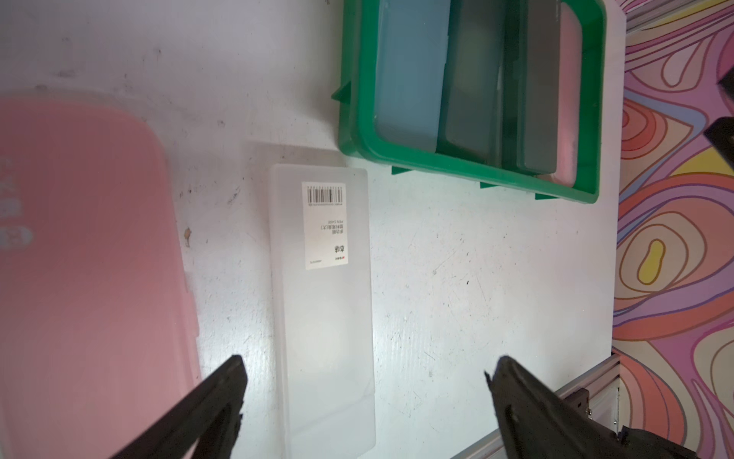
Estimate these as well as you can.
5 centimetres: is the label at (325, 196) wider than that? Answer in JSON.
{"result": false}
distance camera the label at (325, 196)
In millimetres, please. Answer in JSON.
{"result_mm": 176}
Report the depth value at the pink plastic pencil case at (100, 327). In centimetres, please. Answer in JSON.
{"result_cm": 12.9}
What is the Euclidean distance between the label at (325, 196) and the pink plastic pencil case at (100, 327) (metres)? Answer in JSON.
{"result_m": 0.133}
